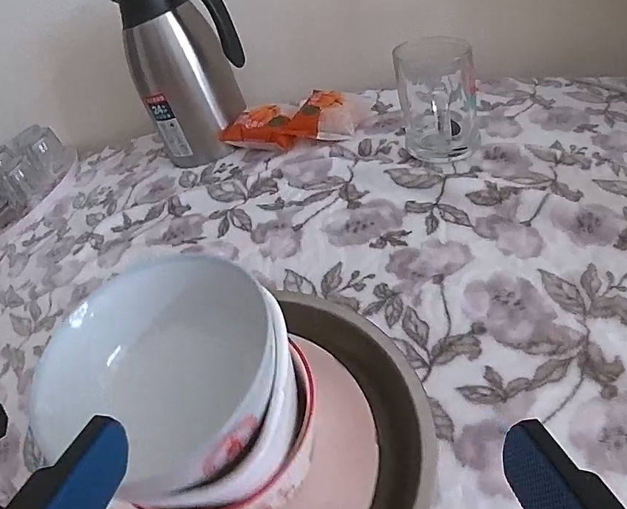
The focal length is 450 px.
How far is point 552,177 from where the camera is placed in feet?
1.286

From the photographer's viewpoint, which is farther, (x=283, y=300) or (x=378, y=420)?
(x=283, y=300)

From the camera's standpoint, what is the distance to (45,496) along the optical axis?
0.067 metres

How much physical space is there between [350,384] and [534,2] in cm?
57.0

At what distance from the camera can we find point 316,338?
0.894 ft

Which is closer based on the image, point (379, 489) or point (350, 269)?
point (379, 489)

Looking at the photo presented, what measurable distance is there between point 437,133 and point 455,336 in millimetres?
214

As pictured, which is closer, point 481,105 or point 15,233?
point 481,105

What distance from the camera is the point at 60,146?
0.703 metres

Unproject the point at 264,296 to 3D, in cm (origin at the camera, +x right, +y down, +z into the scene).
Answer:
(-1.8, 1.6, 17.1)

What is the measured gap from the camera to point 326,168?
0.486m

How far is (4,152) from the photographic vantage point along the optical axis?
0.701 meters

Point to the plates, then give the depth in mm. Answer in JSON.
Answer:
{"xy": [348, 475], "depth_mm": 205}

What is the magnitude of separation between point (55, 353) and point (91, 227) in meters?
0.433

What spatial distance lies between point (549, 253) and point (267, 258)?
0.813ft

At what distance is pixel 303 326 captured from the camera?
281 millimetres

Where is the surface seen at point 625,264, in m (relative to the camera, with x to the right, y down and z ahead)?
(0.250, 0.003, 0.301)

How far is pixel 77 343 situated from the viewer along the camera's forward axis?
0.191m
